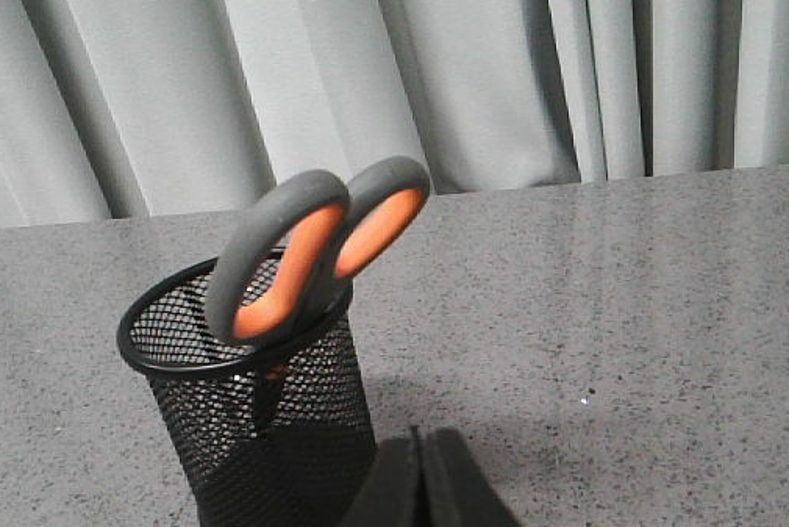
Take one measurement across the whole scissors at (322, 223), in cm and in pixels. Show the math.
Actual span ≈ 7.4 cm
Edge pixels: (216, 337), (383, 159)
Apparent span = sqrt((383 - 216)^2 + (337 - 159)^2) = 244 px
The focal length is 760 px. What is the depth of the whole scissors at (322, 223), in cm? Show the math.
Depth = focal length * actual span / apparent span = 760 * 7.4 / 244 = 23.0 cm
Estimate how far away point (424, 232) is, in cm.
53.9
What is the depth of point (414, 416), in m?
0.37
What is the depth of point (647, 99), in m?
0.58
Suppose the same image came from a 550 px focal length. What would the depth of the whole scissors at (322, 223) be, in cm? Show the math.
Depth = focal length * actual span / apparent span = 550 * 7.4 / 244 = 16.7 cm
